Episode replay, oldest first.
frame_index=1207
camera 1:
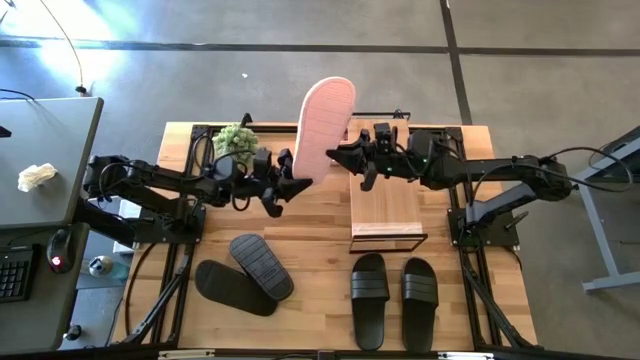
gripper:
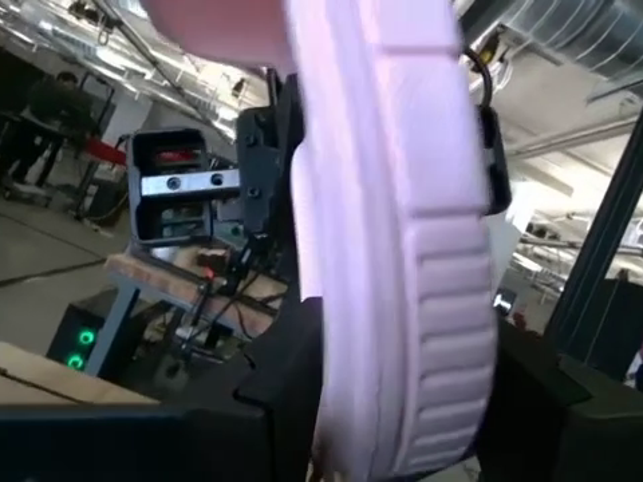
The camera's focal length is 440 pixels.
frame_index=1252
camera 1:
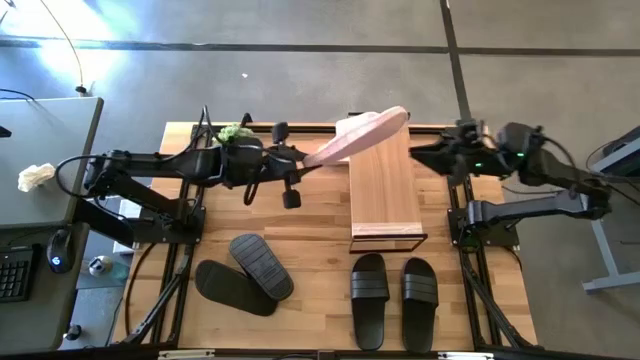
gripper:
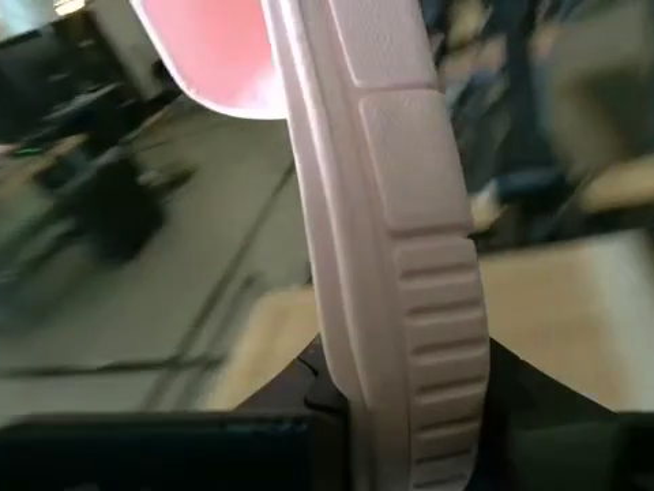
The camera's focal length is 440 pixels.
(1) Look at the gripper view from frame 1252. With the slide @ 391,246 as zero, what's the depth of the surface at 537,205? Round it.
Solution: 0.50 m
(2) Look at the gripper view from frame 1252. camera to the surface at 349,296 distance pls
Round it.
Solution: 0.06 m
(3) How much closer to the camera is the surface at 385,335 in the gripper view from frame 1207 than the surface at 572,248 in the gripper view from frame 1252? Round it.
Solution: 0.35 m
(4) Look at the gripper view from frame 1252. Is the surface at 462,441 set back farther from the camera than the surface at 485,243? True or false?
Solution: false
